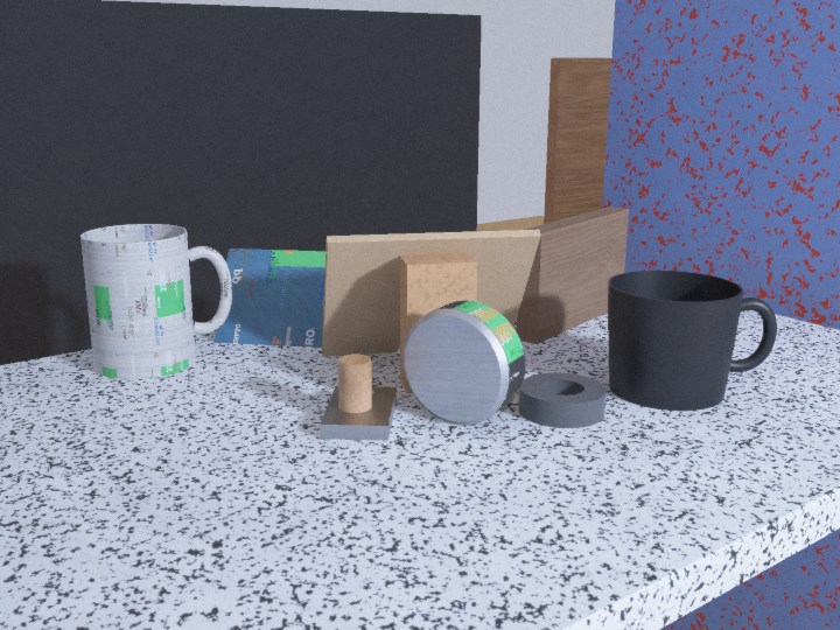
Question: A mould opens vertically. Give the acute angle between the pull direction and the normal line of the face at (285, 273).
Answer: 55°

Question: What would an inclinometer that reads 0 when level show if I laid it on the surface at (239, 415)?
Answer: 0°

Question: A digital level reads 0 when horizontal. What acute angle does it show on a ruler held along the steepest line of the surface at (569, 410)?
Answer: 89°

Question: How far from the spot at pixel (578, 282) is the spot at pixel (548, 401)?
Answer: 25.5 cm

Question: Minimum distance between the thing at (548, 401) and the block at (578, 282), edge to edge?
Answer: 13.0 cm

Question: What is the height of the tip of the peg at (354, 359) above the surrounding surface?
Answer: 3.6 cm

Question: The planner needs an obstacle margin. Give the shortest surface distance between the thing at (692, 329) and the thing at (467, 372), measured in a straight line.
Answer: 9.0 cm

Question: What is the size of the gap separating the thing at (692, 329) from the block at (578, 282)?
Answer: 9.5 cm

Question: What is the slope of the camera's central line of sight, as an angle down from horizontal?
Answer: 16°

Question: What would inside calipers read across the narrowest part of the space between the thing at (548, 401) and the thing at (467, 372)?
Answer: 0.9 cm

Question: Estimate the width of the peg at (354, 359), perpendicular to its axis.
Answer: 2.3 cm

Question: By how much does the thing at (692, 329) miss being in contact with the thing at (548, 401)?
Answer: 2.3 cm

